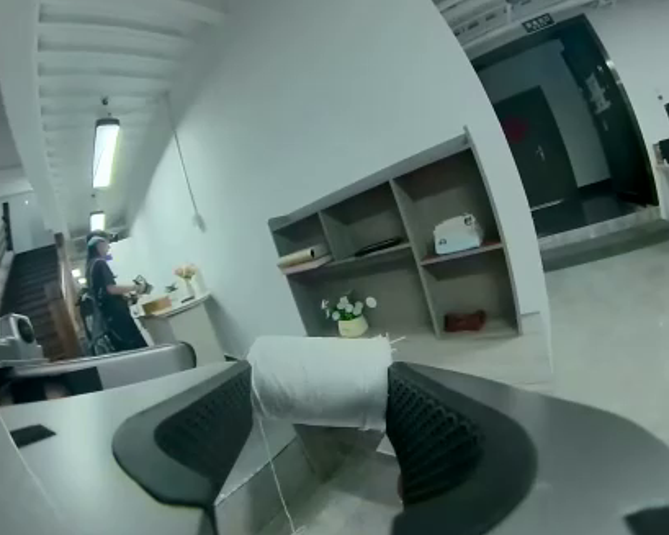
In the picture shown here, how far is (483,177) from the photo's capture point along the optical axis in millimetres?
546

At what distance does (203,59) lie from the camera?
1.148 metres

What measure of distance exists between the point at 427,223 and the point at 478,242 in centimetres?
19.5

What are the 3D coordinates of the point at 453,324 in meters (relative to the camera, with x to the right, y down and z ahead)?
(0.386, 0.191, 0.756)

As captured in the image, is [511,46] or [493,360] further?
[511,46]

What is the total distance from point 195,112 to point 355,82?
125.2 cm

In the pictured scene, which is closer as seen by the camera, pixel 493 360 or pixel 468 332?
pixel 493 360

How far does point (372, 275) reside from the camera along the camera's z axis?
3.157 ft

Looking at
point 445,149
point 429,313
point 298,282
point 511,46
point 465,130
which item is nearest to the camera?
point 465,130

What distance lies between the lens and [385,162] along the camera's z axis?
0.784m

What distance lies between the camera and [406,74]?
638 mm

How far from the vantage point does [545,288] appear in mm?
617

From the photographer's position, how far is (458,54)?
53.5 centimetres

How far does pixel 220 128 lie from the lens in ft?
4.018

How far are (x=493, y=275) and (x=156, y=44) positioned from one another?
2.335m

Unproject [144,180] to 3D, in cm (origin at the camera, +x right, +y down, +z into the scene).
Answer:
(-214.9, -93.6, 222.5)

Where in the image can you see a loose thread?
[280, 504]

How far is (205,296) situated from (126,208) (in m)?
2.936
